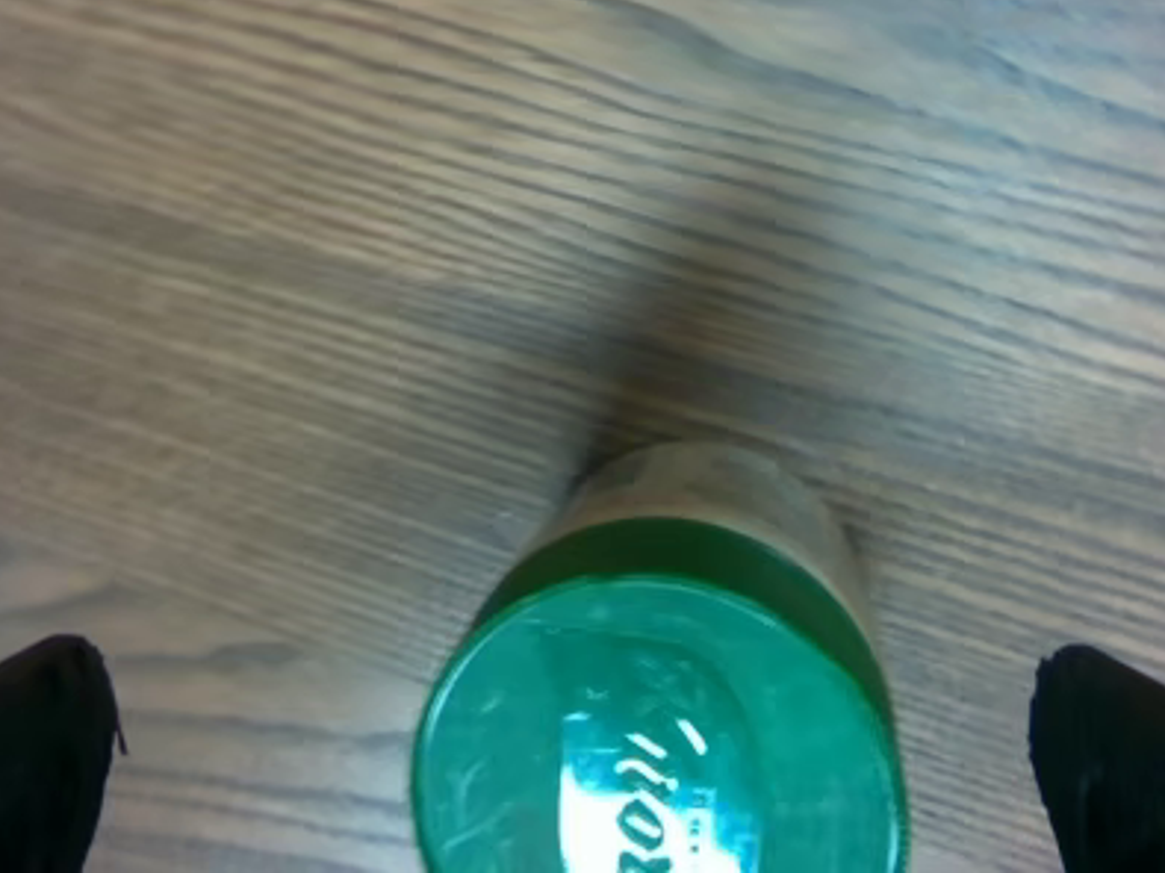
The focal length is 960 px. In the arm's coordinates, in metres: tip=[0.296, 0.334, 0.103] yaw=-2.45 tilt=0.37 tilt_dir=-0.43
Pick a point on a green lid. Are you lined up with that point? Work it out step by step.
Green lid: at (656, 741)
Where the gripper would land: (608, 609)
Offset right in the picture: about 0.006 m
Offset up in the picture: about -0.016 m
Picture right, in the arm's axes = (cos(yaw), sin(yaw)) = (cos(-2.45), sin(-2.45)) = (-0.770, -0.638)
Picture up, in the arm's axes = (-sin(yaw), cos(yaw)) = (0.638, -0.770)
Move = offset right * picture right + offset up * picture up = 0.006 * (-0.770, -0.638) + (-0.016) * (0.638, -0.770) = (-0.015, 0.008) m
Goal = tip + move = (0.296, 0.334) + (-0.015, 0.008) = (0.281, 0.342) m
Length of the move = sqrt((-0.015)^2 + 0.008^2) = 0.017 m
Lined up (within 0.02 m)? 0.017 < 0.02, so yes
